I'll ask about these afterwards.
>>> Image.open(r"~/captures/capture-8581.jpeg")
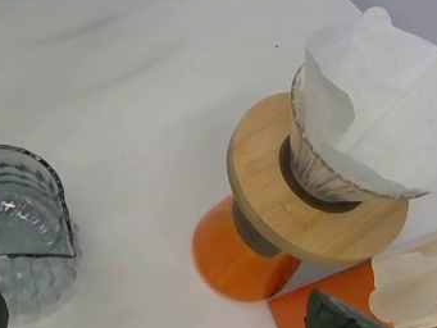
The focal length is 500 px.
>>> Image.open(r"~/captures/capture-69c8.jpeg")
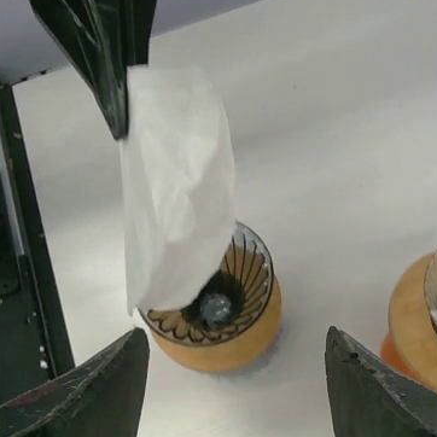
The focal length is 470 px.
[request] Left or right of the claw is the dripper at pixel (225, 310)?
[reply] My answer: left.
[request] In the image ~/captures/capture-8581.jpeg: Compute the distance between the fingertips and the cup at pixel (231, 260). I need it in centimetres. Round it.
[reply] The gap is 24 cm.
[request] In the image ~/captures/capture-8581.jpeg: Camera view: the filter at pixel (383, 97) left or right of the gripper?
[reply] Confirmed: right.
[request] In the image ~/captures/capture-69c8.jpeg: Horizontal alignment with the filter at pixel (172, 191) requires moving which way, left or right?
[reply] Should be left.
